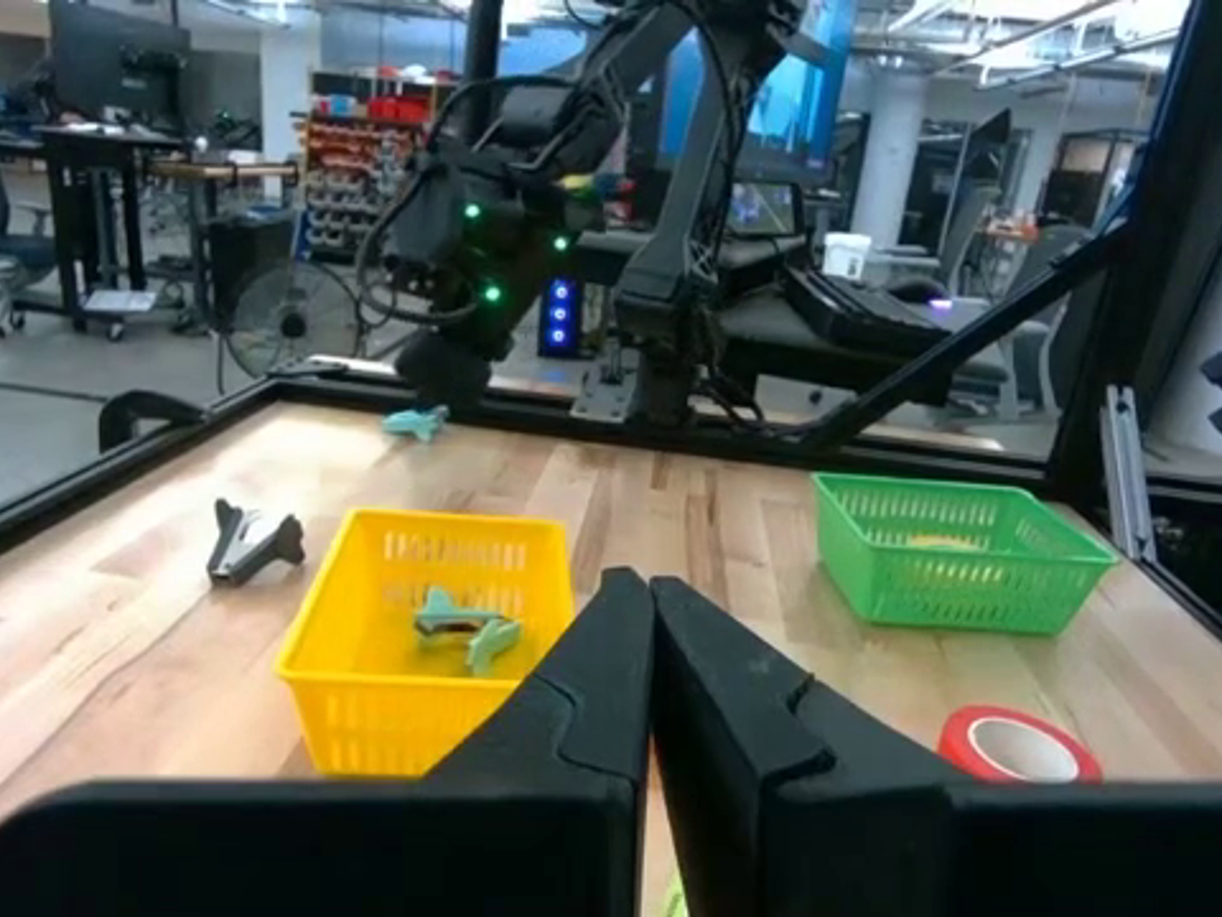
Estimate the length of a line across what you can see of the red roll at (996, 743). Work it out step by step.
Actual size ≈ 6.4 cm
Endpoints: (938, 743), (1080, 743)
Apparent size = 1080 - 938 = 142 px
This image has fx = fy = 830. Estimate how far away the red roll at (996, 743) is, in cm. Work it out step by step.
Distance from the camera = focal length × actual size / apparent size = 830 × 6.4 / 142 = 37.4 cm
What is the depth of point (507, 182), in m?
0.537
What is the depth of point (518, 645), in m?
0.442
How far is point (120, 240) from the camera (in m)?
3.527
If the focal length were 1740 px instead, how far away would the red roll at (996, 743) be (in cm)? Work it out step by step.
Distance from the camera = focal length × actual size / apparent size = 1740 × 6.4 / 142 = 78.4 cm
